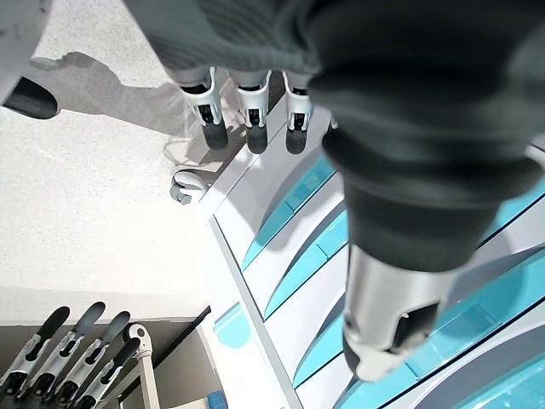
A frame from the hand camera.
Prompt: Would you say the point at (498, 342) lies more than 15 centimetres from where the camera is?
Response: yes

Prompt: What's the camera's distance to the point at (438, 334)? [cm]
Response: around 29 centimetres

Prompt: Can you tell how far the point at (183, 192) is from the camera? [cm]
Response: around 75 centimetres

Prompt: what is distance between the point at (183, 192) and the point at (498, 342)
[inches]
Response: around 28 inches

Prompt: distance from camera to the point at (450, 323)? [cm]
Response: around 29 centimetres

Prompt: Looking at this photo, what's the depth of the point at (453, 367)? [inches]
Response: around 11 inches

